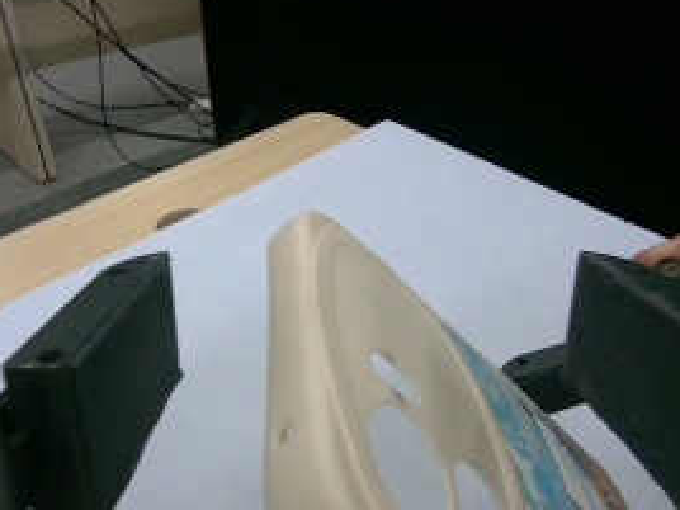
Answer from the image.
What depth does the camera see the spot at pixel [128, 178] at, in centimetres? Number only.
167.4
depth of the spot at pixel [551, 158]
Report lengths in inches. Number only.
40.5
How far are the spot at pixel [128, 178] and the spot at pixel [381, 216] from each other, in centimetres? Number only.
142.5
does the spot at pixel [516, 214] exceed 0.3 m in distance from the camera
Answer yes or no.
yes
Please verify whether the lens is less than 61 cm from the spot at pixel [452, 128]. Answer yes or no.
no
